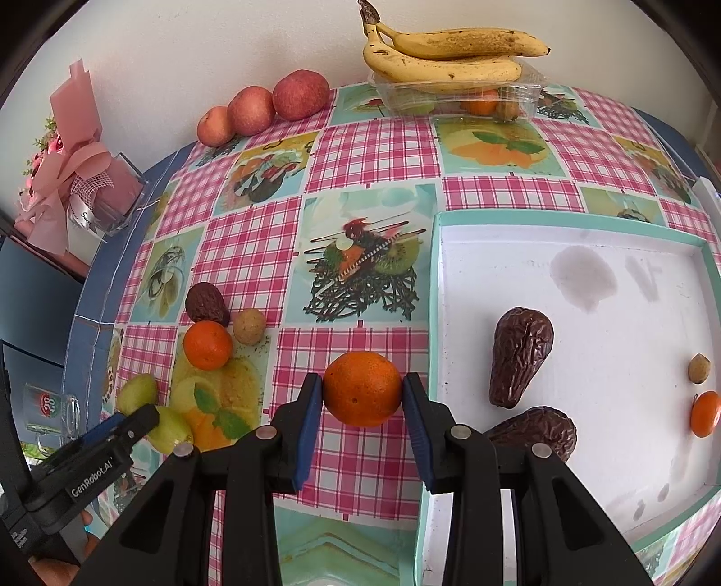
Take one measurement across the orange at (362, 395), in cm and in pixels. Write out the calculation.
True size ≈ 3.5 cm
Endpoints: (362, 350), (362, 428)
Size in the image = 428 - 350 = 78 px
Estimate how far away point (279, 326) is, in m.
0.200
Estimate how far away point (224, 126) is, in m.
0.320
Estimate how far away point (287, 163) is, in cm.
26.5
